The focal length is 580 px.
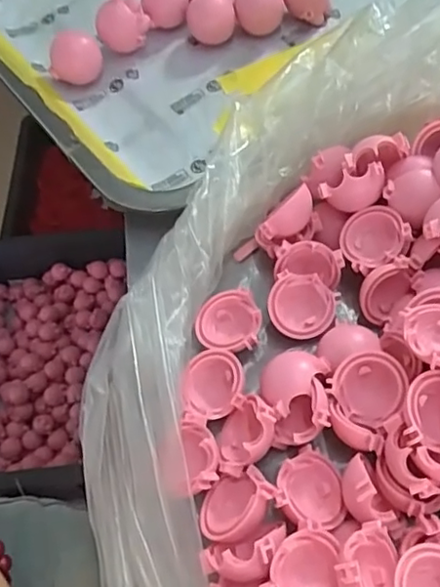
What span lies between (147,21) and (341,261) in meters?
0.200

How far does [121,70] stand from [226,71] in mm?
64

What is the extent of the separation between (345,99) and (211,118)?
94mm

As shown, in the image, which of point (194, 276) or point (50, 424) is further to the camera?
point (50, 424)

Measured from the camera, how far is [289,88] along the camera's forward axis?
292 mm

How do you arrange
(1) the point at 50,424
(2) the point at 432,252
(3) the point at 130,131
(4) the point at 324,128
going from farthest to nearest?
(1) the point at 50,424 > (3) the point at 130,131 > (4) the point at 324,128 > (2) the point at 432,252

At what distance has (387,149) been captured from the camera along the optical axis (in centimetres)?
26.1

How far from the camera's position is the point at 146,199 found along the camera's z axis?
0.294 metres

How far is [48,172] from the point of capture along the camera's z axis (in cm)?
123.9

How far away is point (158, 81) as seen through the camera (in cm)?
35.8

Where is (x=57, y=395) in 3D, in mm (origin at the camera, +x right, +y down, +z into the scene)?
(-237, 151, 899)

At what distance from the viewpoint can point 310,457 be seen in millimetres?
228

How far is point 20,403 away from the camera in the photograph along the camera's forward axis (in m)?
0.904

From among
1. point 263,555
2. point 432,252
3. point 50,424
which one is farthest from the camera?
point 50,424

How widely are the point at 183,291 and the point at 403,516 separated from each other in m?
0.125

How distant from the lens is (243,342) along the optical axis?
0.251 meters

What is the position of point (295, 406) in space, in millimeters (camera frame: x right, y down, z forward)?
(31, 46, 235)

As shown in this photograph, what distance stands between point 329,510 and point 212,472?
4.8 centimetres

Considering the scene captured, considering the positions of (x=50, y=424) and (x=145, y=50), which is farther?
(x=50, y=424)

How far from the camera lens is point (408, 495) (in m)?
0.204

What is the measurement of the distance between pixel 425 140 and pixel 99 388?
7.10 inches

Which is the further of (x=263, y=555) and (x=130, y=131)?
(x=130, y=131)

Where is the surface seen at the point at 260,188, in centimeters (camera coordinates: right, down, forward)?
(2.0, -5.0, 27.7)
